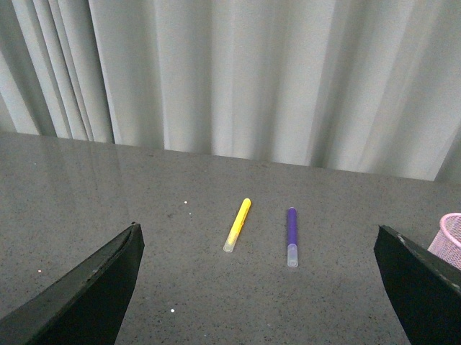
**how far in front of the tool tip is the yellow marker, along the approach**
309 mm

